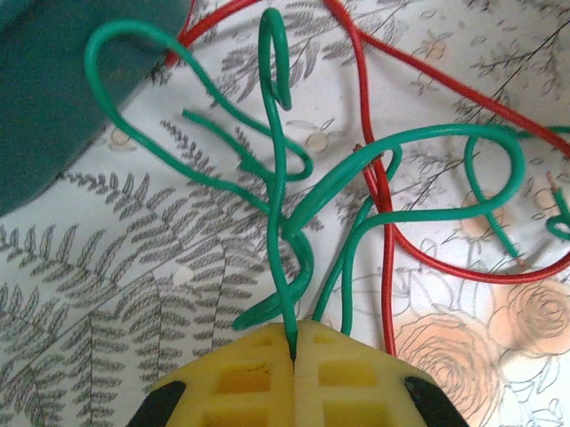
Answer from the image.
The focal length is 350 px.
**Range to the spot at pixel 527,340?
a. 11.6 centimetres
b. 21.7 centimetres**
a. 11.6 centimetres

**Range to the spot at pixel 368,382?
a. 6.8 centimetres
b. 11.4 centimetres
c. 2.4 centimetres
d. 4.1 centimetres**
a. 6.8 centimetres

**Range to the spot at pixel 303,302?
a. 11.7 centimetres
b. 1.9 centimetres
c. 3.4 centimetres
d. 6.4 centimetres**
a. 11.7 centimetres

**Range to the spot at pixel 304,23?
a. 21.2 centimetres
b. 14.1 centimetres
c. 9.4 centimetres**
b. 14.1 centimetres

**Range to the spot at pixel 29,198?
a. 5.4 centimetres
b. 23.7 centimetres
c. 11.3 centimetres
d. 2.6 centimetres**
c. 11.3 centimetres

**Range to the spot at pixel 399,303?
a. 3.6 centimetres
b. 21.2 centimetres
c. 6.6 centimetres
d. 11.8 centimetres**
d. 11.8 centimetres

